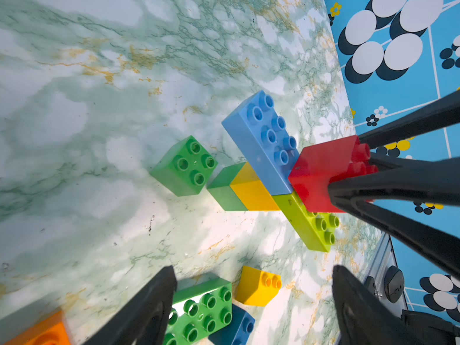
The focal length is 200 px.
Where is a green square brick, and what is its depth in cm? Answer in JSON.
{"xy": [220, 189], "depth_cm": 18.6}
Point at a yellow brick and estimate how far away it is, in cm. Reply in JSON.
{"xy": [261, 283], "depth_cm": 19.4}
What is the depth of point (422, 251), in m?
0.092
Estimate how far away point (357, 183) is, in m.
0.096
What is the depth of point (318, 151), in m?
0.129
